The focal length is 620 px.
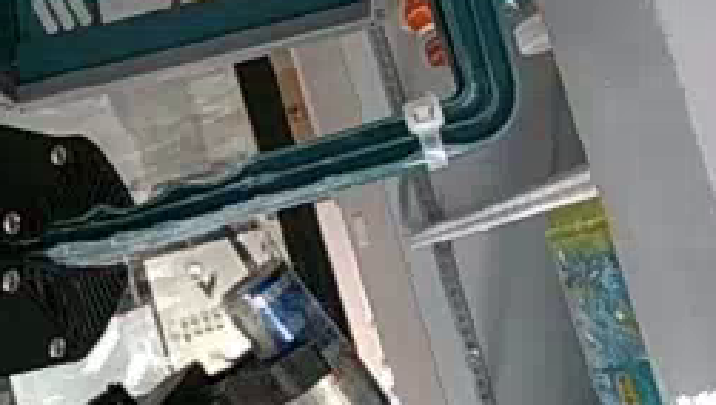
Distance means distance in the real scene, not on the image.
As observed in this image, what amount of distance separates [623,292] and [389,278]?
28.9 cm

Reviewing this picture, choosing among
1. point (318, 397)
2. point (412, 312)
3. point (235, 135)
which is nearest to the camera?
point (318, 397)

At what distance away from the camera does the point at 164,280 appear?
2.345ft

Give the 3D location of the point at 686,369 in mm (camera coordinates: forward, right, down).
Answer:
(158, 83, 43)

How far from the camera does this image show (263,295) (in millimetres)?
395

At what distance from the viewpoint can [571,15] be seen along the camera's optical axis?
0.557ft

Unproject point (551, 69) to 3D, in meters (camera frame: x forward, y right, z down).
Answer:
(0.703, 0.212, -0.145)

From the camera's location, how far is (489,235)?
0.66 metres

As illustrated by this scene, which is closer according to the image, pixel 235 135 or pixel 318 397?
pixel 318 397

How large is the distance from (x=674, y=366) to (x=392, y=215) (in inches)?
19.39

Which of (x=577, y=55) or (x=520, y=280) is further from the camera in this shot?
(x=520, y=280)

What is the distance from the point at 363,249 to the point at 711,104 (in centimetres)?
51.4

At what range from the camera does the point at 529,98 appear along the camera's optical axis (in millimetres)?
698

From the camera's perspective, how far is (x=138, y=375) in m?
0.72

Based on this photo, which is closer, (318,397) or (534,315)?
(318,397)

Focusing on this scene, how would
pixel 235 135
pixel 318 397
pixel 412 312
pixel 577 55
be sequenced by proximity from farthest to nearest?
pixel 235 135
pixel 412 312
pixel 318 397
pixel 577 55

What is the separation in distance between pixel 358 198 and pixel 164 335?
0.940 feet

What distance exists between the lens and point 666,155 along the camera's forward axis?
0.15m

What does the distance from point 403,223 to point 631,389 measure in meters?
0.31

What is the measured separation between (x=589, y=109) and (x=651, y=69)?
1.02 inches

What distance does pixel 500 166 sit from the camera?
2.233 ft

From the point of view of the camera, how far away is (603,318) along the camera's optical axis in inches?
15.51

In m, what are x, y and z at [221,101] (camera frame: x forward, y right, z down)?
(0.735, -0.162, -0.119)
